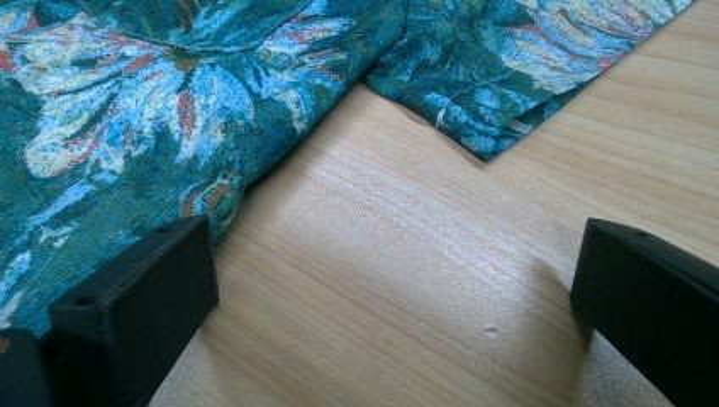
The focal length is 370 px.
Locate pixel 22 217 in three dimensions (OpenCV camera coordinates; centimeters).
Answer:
(-9.3, 0.4, 10.2)

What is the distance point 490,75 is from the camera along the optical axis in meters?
0.13

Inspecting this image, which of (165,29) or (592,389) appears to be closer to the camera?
(592,389)

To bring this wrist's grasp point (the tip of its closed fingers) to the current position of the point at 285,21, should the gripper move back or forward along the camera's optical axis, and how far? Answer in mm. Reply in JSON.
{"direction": "forward", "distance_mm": 26}

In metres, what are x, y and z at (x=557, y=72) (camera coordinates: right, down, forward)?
(0.069, -0.046, 0.128)

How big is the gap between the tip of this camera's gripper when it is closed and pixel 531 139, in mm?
55

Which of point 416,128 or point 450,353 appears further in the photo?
point 416,128

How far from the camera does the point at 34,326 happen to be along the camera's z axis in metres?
0.08

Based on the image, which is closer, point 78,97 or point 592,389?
point 592,389

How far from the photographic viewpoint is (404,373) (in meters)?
0.09

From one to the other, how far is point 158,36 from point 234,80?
0.04 meters

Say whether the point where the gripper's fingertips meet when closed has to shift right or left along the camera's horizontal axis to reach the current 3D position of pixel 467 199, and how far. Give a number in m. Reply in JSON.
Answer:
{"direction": "right", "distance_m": 0.023}

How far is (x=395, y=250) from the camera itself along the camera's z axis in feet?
0.34

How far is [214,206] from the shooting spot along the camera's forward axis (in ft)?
0.33

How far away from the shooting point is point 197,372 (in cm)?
8.9

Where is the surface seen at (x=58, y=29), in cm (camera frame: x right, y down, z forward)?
(-10.9, -6.3, 13.3)

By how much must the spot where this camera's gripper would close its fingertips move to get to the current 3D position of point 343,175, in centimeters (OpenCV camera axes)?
(-1.4, -1.5, 0.1)

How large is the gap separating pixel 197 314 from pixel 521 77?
0.12 meters

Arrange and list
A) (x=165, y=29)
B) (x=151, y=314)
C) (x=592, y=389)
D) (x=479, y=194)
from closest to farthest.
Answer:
(x=151, y=314), (x=592, y=389), (x=479, y=194), (x=165, y=29)

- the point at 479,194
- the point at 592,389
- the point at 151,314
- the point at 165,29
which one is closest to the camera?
the point at 151,314

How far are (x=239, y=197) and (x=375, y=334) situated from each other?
5.2 cm

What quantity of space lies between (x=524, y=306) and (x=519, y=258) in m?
0.01

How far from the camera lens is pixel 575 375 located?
3.47 inches

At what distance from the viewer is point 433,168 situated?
0.376 ft

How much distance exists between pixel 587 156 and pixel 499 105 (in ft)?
0.11

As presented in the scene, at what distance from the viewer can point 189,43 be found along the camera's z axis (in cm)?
13.2

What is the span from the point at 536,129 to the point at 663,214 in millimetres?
44
